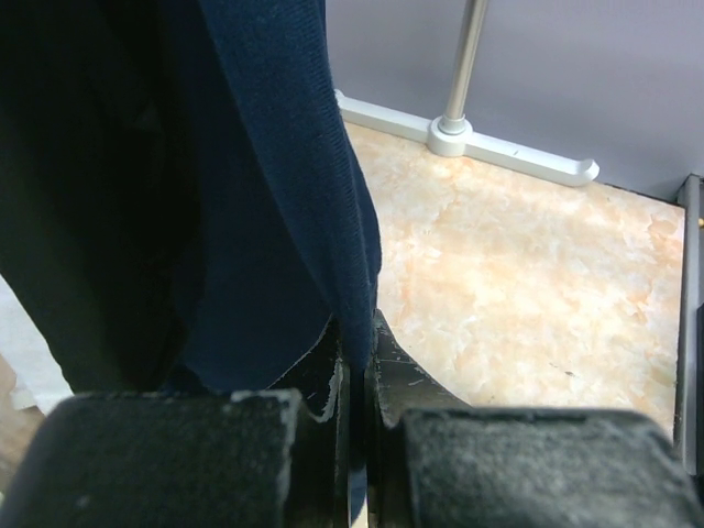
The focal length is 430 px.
Q1. Give the depth of the point at x=619, y=420 relative to the camera. I need it in centimeters. Format: JSON
A1. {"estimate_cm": 3.2}

Q2. Using depth, how far is the point at x=397, y=147 from the point at x=493, y=338 (centimeters)? Format: JSON
A2. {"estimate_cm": 29.7}

Q3. What's the camera depth reading for the point at x=629, y=231 (centimeters)? Format: JSON
A3. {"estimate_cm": 48.8}

